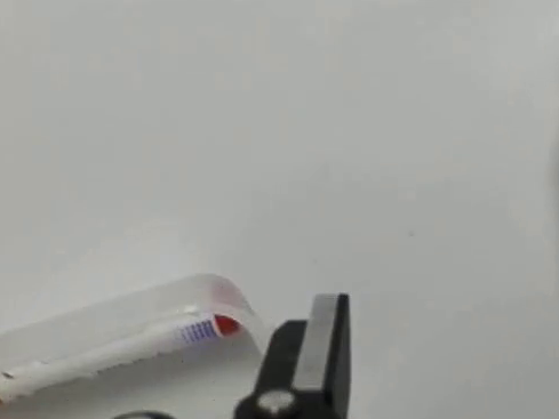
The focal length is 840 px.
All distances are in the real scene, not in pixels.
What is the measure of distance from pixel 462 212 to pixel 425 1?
90mm

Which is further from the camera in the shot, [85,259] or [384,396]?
[384,396]

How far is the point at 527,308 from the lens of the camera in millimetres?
369

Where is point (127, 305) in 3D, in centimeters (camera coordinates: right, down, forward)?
(-5.9, 3.8, 34.5)

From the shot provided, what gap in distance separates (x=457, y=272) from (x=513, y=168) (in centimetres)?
5.2

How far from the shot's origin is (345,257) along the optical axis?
35.0cm

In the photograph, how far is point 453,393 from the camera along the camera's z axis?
384mm

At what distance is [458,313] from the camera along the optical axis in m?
0.37

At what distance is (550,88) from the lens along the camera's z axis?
12.89 inches

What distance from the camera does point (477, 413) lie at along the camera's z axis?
39.1 centimetres

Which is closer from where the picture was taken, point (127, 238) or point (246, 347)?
point (127, 238)

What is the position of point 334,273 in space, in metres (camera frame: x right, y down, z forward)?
(0.023, 0.027, 0.353)

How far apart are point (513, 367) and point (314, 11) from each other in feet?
0.62

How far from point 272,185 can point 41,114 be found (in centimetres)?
8.6

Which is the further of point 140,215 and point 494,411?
point 494,411

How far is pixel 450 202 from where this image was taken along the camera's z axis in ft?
1.13

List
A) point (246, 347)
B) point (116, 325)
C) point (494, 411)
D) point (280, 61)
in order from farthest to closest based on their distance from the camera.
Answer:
point (494, 411), point (246, 347), point (116, 325), point (280, 61)

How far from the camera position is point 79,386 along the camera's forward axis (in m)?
0.36

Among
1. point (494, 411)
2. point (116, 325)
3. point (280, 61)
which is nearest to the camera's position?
point (280, 61)

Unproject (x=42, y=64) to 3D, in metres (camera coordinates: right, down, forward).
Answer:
(-0.080, -0.050, 0.311)

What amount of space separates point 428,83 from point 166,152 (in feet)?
0.34

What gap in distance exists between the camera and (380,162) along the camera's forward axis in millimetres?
335

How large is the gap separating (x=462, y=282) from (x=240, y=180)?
107 millimetres
